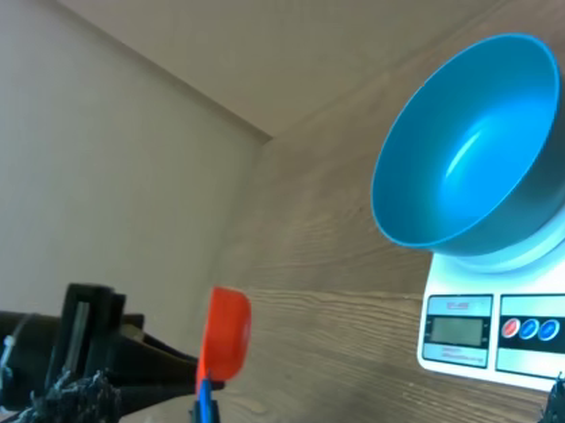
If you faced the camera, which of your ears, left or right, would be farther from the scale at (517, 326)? right
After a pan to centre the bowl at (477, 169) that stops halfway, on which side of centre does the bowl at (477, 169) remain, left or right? right
